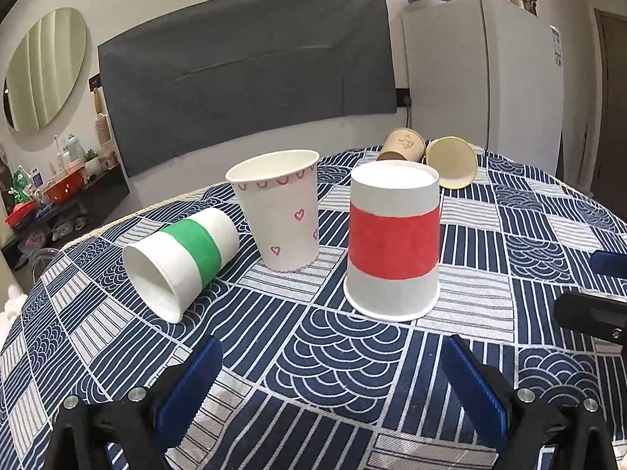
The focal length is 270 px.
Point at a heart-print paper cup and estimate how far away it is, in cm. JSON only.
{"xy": [273, 186], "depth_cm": 17.8}
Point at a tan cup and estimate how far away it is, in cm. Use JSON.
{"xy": [403, 144], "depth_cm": 35.6}
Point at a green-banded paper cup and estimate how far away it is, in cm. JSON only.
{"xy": [172, 263], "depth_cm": 16.6}
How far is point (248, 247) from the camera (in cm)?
27.1
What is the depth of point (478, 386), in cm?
7.5
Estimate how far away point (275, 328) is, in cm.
18.5
